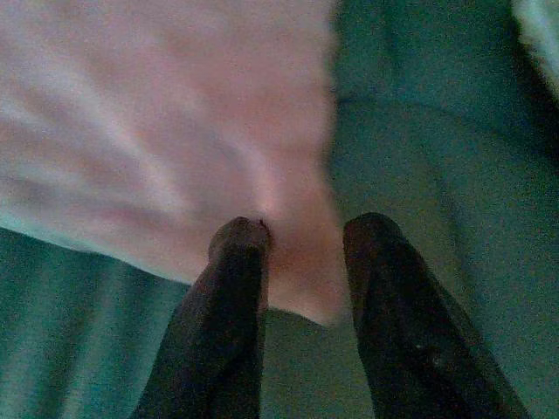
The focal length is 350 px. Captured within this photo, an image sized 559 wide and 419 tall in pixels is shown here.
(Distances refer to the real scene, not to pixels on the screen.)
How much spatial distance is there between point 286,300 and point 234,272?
0.036 m

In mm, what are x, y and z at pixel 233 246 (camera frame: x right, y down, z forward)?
(-11, 9, 78)

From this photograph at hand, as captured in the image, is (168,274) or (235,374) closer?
(235,374)

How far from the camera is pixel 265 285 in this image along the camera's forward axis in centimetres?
7.8

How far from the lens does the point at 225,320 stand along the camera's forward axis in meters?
0.062

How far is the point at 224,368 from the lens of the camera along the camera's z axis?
0.056 metres

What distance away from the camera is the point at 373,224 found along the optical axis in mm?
89

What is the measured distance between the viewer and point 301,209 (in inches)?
4.12

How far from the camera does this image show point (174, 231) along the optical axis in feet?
0.333

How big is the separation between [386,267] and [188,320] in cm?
4.0

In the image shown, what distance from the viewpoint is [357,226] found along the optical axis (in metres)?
0.093

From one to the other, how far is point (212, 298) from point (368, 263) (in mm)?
35

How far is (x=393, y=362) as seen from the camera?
6.3 cm

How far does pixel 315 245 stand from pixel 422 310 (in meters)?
0.045

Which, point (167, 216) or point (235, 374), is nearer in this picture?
point (235, 374)

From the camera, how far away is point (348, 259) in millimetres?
92

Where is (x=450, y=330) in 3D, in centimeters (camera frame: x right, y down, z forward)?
(2.9, 2.1, 5.9)

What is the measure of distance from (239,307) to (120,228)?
5.6 cm

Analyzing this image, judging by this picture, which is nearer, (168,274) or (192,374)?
(192,374)

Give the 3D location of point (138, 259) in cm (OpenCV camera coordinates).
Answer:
(-4.2, 1.6, 10.3)
